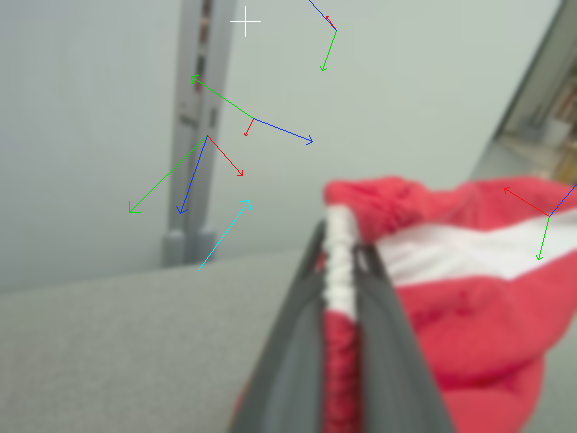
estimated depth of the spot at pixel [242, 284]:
0.449 m.
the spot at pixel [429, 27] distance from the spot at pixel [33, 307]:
0.882 m.
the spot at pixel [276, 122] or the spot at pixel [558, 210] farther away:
The spot at pixel [276, 122].
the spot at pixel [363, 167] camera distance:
0.886 m.
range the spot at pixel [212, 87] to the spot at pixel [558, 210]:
0.557 m.
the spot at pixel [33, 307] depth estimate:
0.366 m.
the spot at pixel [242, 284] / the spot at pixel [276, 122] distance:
0.378 m.
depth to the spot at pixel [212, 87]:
0.603 m.
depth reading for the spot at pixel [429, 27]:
0.739 m.
